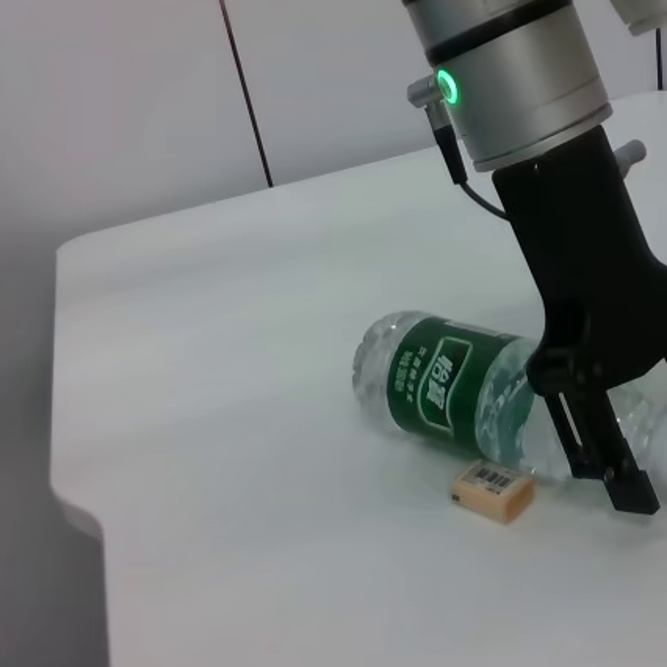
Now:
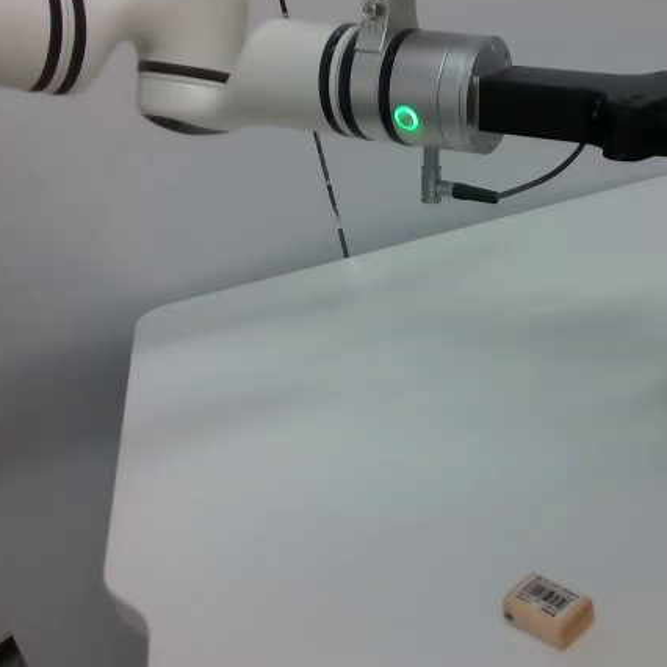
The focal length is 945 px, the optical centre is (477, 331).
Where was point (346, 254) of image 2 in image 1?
[271, 183]
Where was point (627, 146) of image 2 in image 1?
moved
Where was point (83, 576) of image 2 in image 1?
[11, 511]
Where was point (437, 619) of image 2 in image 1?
[388, 504]
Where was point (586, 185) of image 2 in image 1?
hidden
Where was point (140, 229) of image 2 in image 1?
[58, 156]
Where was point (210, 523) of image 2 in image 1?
[156, 433]
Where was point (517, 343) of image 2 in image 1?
[449, 262]
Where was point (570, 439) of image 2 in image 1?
hidden
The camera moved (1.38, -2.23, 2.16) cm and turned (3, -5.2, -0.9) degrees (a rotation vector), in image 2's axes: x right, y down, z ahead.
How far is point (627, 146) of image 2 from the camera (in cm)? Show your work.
In image 1: it moved, so can't triangulate
Depth by eye ≈ 43.7 cm
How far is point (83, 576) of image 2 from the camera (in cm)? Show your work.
In image 1: (11, 511)
Lens distortion: small
Corrected for the turn = (11, 511) rotated by (-3, 5.2, 0.9) degrees = (106, 548)
Disparity in y = 548 - 576 = -28 px
Pixels from centre = 548 - 331 = 217 px
Depth = (focal length · move down - pixels from centre · move ahead) / disparity = (945 · (-2.23) - 217 · 2.16) / (-28) = (-2107.35 - 468.72) / (-28) = -2576.07 / (-28) = 92.0 cm
